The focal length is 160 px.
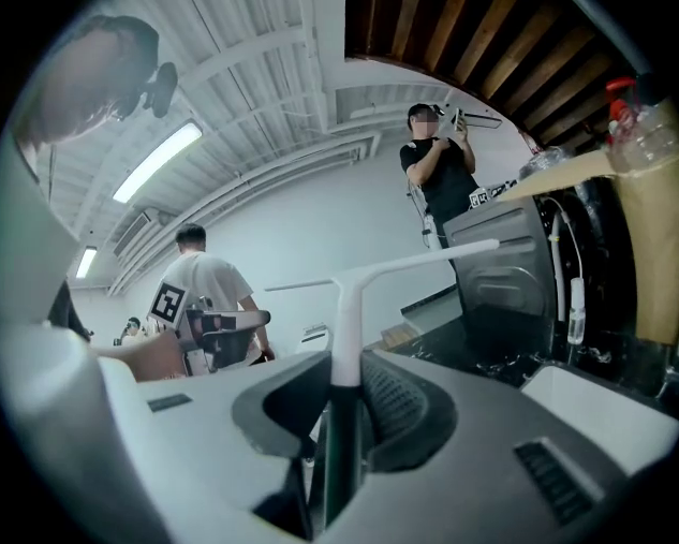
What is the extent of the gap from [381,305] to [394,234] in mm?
953

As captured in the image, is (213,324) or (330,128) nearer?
(213,324)

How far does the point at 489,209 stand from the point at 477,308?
14.50 inches

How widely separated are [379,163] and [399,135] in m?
0.670

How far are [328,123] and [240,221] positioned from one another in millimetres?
1724

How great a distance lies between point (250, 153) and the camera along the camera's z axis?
1602 mm

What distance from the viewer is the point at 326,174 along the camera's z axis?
81.77 inches

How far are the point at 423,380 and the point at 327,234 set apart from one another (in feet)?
6.827

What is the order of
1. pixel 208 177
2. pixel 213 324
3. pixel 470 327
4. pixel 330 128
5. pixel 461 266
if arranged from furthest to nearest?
pixel 208 177
pixel 330 128
pixel 461 266
pixel 470 327
pixel 213 324

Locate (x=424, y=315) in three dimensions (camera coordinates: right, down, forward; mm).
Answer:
(987, 517, 1720)

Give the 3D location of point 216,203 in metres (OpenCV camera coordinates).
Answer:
(-1.621, -0.893, 1.732)

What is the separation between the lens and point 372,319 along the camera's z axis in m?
2.032

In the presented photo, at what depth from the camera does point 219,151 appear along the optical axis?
1.353 meters

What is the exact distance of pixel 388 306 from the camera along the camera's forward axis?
2035mm

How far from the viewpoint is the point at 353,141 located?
1.620 m

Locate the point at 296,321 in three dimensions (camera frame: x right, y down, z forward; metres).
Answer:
(-0.562, 0.646, 2.034)

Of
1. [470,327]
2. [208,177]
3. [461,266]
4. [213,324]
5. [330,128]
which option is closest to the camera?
[213,324]

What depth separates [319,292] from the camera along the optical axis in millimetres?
2043

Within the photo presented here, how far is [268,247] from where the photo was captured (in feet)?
6.793

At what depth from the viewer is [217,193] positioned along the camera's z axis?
5.263 ft

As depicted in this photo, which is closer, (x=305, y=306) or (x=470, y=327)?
(x=470, y=327)

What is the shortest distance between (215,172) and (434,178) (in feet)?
7.973

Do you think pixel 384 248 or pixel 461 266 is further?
pixel 384 248
